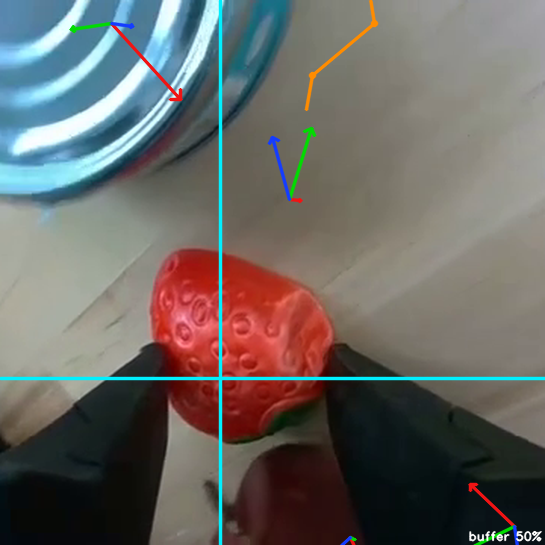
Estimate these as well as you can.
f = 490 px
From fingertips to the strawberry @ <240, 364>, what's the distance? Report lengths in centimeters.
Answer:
1.3 cm.
